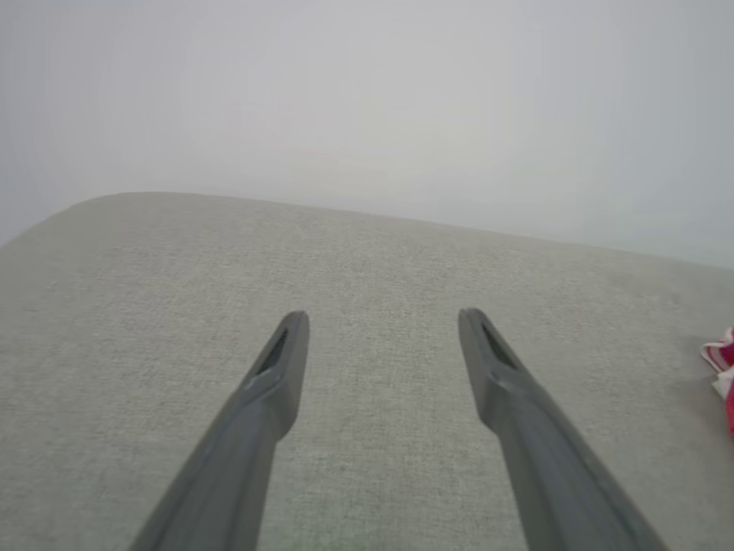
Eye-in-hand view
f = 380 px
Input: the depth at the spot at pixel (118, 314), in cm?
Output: 25.1 centimetres.
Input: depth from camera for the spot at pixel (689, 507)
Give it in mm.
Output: 174 millimetres.
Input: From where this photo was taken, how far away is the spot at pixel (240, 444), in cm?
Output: 6.7 centimetres.
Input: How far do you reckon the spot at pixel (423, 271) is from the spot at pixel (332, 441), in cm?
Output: 16.7 centimetres.
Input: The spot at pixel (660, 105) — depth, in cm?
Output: 46.8 centimetres.
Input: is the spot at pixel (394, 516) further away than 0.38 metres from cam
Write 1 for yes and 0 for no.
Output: 0
